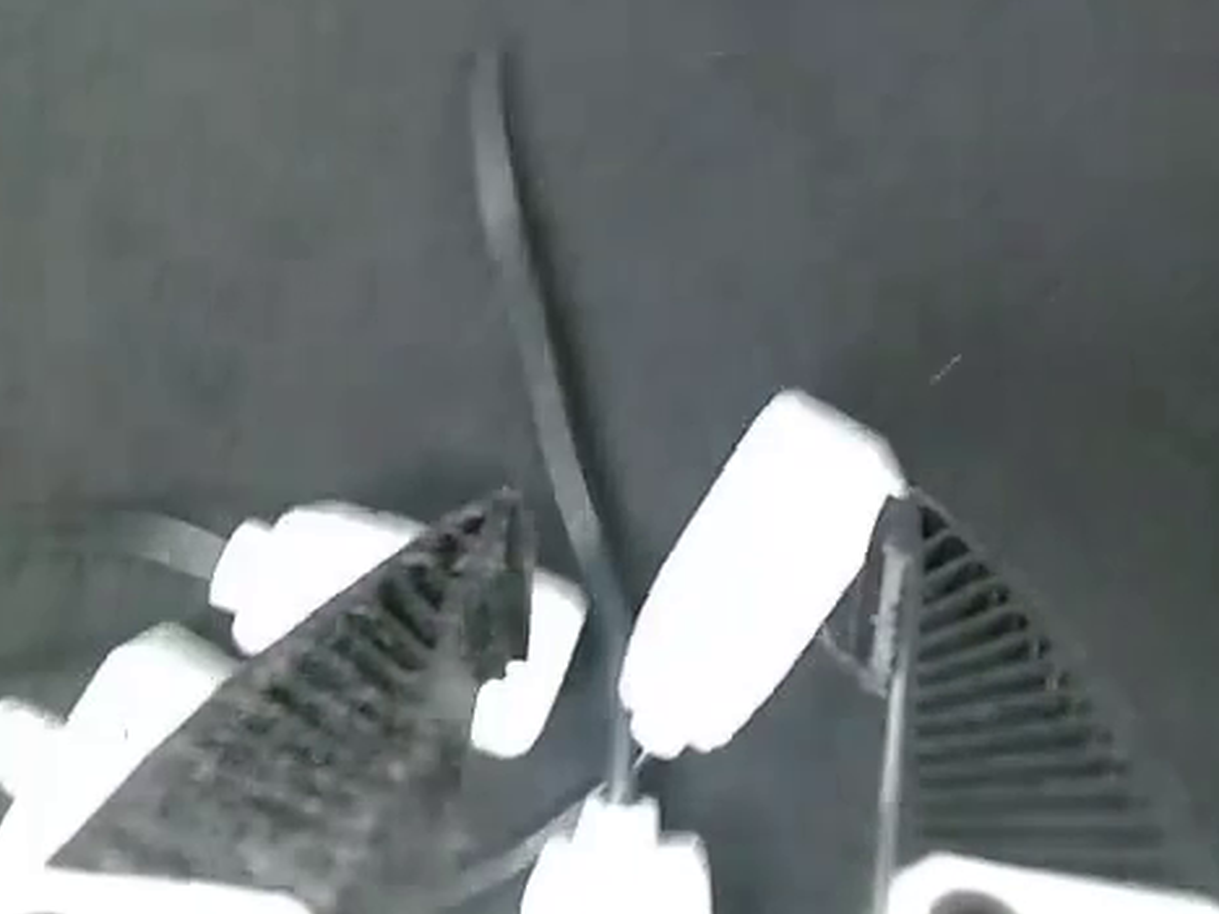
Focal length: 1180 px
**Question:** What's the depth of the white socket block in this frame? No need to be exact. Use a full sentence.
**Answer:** The estimated depth of the white socket block from the camera is 17 cm.

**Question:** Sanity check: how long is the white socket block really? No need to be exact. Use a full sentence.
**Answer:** In the real world, the longest dimension of the white socket block is about 6 cm.

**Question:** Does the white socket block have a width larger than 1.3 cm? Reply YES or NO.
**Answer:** YES

